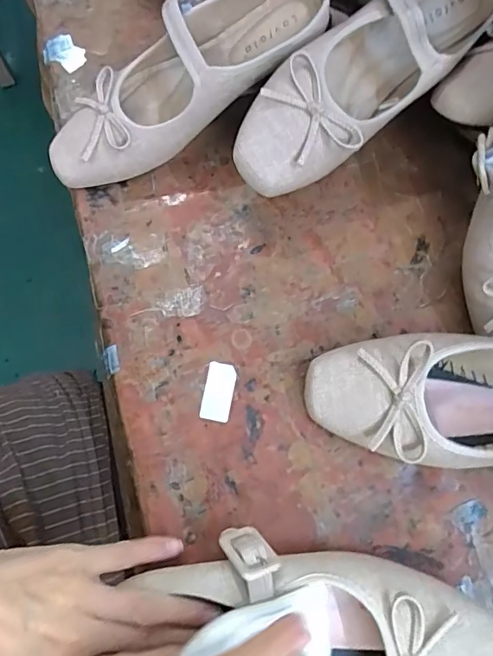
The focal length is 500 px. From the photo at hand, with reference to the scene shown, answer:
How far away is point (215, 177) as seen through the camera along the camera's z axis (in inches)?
15.88

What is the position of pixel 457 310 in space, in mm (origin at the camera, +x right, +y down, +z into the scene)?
(156, -14, 374)

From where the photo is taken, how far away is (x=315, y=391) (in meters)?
0.337

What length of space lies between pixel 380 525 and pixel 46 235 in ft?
3.770

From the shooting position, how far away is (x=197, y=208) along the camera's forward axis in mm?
401

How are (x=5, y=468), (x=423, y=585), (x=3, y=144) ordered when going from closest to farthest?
(x=423, y=585) → (x=5, y=468) → (x=3, y=144)

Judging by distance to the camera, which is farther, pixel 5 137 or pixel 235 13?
pixel 5 137

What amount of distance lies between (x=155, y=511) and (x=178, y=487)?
0.071 ft

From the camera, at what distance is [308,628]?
290 millimetres

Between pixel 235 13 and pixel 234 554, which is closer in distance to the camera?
pixel 234 554

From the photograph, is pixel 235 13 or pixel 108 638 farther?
pixel 235 13

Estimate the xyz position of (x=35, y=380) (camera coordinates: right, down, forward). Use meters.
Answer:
(-0.200, 0.049, 0.477)

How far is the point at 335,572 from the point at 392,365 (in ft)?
0.419

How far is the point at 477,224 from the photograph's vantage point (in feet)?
1.107

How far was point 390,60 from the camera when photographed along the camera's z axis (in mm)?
363

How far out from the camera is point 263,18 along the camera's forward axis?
0.372 metres

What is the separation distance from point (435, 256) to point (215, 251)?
6.73 inches

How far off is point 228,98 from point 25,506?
33.5cm

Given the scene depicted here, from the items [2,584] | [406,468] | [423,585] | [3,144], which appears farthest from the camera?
[3,144]

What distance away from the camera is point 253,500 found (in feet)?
1.135

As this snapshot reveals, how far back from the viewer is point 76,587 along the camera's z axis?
0.288 meters

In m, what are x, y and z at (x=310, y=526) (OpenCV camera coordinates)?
(0.042, 0.131, 0.342)

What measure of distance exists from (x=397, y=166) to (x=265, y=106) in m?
0.134
